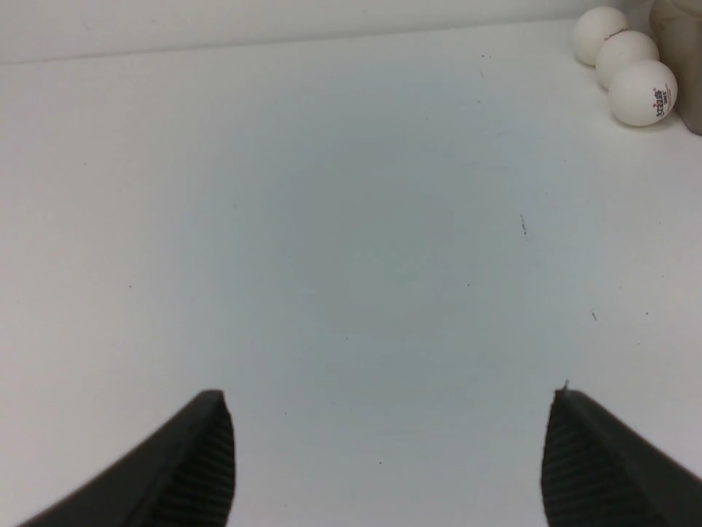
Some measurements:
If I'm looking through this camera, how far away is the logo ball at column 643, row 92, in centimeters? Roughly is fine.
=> about 39 cm
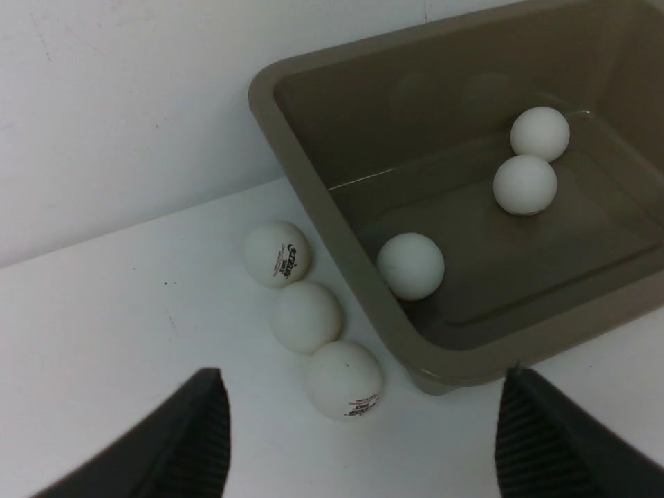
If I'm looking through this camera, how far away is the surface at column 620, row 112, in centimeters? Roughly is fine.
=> about 45 cm
